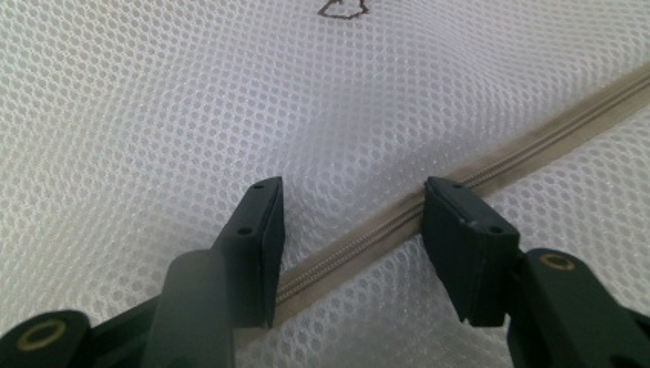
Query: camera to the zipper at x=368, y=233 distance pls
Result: Maybe 9.8cm.
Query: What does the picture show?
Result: A dark two-fingered gripper is over white mesh fabric with a beige zipper running diagonally across it.
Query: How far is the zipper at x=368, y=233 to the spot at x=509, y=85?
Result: It comes to 8.1cm.
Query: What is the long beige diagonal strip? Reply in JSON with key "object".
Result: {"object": "zipper"}
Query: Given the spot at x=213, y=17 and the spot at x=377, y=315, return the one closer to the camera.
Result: The spot at x=377, y=315, I think.
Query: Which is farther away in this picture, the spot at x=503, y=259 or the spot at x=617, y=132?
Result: It's the spot at x=617, y=132.
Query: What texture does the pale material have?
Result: It is covered in a grid of tiny holes.
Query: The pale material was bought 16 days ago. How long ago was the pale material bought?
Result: 16 days ago
